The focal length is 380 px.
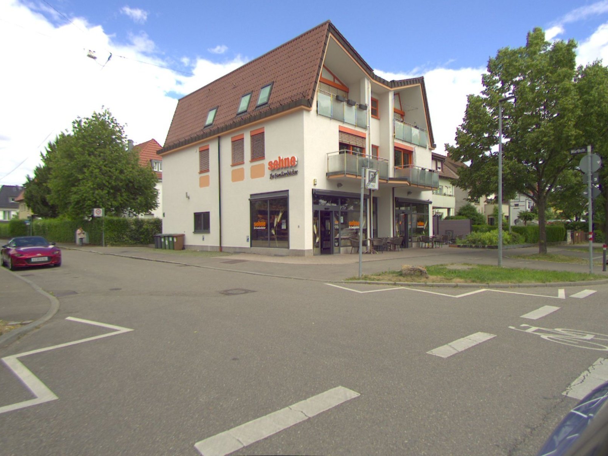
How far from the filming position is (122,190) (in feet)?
98.9

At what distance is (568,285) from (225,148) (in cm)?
1720

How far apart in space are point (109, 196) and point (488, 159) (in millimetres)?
27106

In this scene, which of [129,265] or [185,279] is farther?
[129,265]

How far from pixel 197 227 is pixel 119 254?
4933 mm

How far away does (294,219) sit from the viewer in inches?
707

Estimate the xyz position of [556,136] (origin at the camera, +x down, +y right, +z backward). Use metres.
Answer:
(-4.12, 11.72, -18.31)

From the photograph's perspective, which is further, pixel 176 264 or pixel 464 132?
pixel 464 132

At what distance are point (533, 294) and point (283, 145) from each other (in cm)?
1255

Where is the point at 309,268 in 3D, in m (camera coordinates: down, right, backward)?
(1.35, 0.18, -13.15)

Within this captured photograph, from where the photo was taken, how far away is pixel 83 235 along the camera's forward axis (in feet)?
95.6

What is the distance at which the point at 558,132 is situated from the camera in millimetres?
17491

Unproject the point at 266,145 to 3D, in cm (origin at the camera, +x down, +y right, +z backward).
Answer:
(-407, -191, -1923)

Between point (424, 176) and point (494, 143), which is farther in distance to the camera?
point (424, 176)

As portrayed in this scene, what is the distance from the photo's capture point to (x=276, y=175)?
1871cm

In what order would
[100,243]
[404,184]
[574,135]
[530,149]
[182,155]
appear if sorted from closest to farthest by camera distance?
[574,135], [530,149], [404,184], [182,155], [100,243]

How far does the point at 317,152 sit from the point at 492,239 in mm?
14059

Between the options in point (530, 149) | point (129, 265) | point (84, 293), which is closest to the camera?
point (84, 293)

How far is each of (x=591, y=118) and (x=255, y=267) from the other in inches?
599

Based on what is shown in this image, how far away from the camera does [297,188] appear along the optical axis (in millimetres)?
17801

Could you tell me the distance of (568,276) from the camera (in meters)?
10.9

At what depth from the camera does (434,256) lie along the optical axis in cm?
1734

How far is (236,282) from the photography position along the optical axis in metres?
10.5
